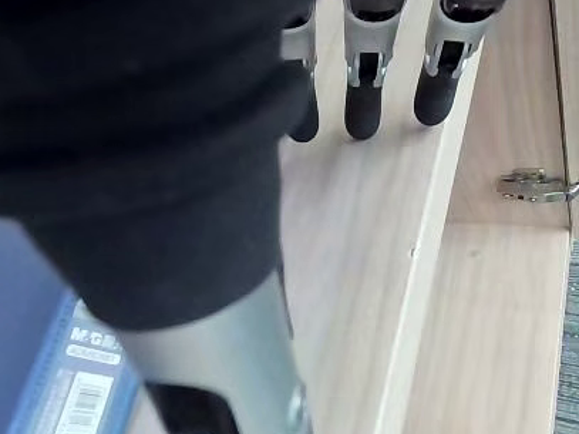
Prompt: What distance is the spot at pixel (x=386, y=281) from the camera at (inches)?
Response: 5.4 inches, roughly.

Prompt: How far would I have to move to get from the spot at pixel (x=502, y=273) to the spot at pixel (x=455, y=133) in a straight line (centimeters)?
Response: Roughly 38.8 centimeters.

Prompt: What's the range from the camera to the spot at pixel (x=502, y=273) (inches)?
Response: 19.0 inches, roughly.

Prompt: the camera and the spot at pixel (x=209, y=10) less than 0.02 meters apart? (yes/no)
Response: No.

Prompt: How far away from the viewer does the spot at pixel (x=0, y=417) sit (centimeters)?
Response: It's 13.0 centimeters away.

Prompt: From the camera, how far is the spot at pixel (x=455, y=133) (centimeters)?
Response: Approximately 15.6 centimeters.

